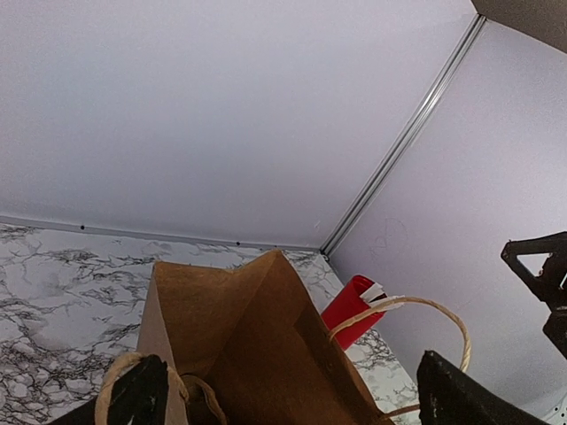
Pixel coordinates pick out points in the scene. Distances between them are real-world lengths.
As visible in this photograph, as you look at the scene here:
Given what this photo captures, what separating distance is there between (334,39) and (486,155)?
1.595 feet

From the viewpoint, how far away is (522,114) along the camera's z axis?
1.899 feet

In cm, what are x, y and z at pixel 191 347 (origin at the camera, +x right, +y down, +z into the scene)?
(-10.7, 14.3, 29.8)

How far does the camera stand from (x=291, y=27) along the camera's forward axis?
1.647 feet

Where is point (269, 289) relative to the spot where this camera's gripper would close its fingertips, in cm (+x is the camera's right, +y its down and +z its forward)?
(-1.9, 1.3, 17.8)

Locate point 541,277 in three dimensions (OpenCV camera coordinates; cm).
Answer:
(22.9, 5.4, 20.1)

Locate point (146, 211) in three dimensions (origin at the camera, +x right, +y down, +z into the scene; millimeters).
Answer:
(-319, -16, 621)

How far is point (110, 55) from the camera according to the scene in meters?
0.391

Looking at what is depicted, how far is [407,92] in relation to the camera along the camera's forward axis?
74.3cm

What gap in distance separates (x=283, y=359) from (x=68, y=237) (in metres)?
0.508

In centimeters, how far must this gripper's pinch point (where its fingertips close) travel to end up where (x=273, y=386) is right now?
21.1

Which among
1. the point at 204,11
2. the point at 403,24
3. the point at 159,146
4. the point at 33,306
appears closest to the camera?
the point at 33,306

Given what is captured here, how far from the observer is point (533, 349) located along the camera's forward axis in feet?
1.630

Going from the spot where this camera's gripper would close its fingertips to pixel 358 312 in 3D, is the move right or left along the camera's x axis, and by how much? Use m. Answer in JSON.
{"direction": "right", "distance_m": 0.141}

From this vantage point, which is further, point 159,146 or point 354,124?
point 354,124

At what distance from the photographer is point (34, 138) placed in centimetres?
39.8

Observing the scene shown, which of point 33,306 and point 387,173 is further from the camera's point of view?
point 387,173

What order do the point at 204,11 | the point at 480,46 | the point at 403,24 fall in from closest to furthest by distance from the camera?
the point at 204,11 → the point at 403,24 → the point at 480,46

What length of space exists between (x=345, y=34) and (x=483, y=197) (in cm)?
52.2

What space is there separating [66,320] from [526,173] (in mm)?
1002

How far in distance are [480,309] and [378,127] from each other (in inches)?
22.05

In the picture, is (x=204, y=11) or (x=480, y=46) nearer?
(x=204, y=11)

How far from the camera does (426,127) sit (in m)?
0.803

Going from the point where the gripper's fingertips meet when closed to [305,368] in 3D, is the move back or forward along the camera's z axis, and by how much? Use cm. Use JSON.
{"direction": "forward", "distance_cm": 14.8}

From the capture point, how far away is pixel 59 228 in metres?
0.503

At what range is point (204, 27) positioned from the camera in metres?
0.437

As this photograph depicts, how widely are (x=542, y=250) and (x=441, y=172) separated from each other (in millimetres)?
628
